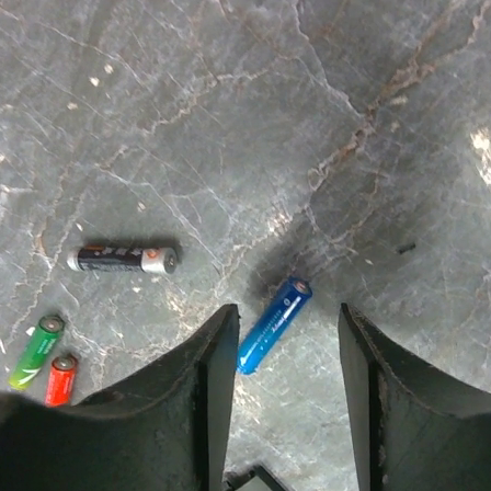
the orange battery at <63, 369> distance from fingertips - 10.9 cm
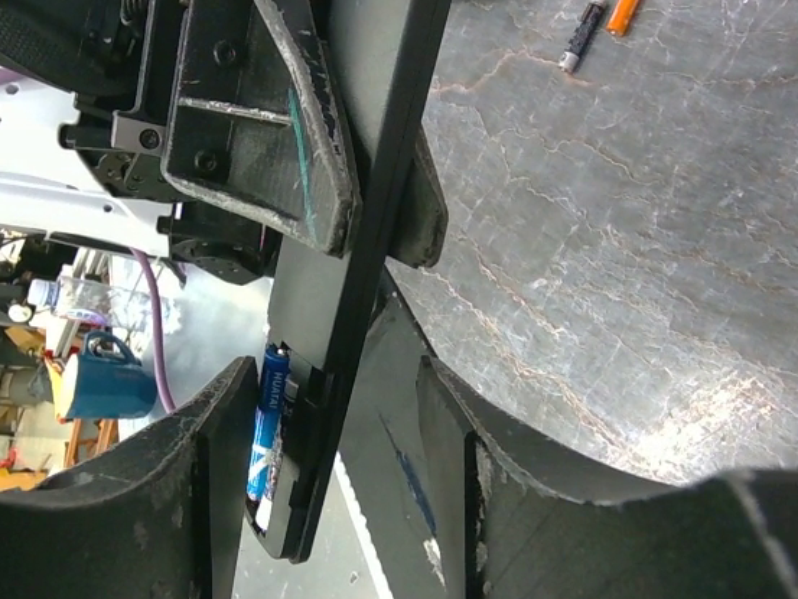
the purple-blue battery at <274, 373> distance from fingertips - 1.7 cm
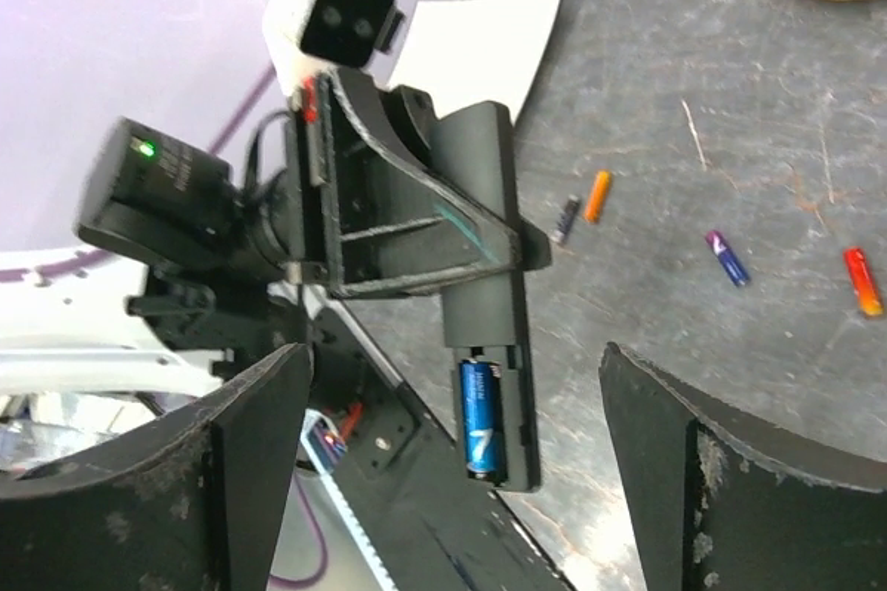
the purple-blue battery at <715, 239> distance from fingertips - 31.2 cm
